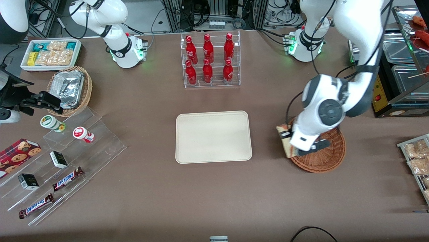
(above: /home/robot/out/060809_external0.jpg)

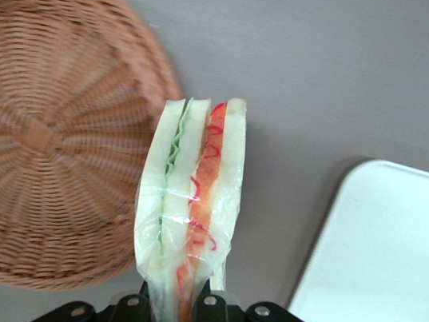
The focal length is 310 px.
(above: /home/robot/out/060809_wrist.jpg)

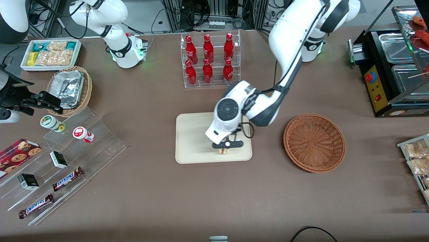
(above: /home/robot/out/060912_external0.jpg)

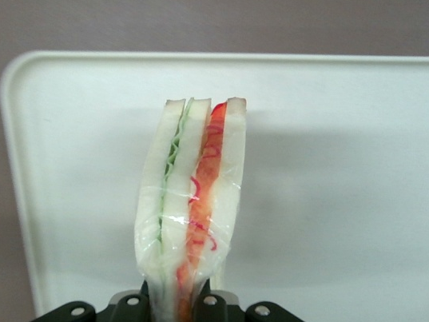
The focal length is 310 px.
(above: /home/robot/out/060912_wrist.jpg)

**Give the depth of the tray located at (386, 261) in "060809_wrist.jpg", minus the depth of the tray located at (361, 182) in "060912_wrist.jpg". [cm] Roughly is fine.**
9

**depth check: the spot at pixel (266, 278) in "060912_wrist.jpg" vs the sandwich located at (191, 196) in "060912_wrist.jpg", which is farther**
spot at pixel (266, 278) in "060912_wrist.jpg"

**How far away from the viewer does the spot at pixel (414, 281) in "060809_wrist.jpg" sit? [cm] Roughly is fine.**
34

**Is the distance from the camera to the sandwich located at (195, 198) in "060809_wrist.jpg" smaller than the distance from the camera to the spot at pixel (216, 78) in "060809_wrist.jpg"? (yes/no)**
Yes.

